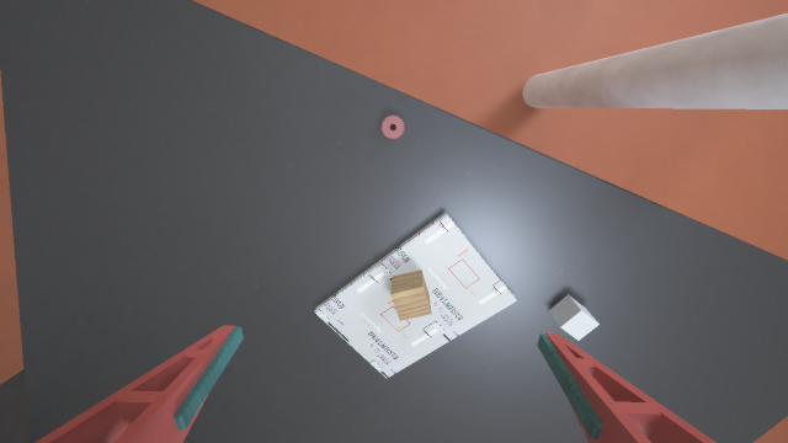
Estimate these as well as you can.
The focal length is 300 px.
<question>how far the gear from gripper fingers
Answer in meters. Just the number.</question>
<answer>0.244</answer>
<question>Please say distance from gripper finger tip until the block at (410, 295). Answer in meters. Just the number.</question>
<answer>0.233</answer>
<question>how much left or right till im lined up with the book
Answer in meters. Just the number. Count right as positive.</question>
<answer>0.068</answer>
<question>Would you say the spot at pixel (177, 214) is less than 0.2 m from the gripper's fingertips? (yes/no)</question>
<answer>No.</answer>
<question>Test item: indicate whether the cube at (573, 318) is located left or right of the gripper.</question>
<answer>right</answer>
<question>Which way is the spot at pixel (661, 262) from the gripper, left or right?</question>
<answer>right</answer>
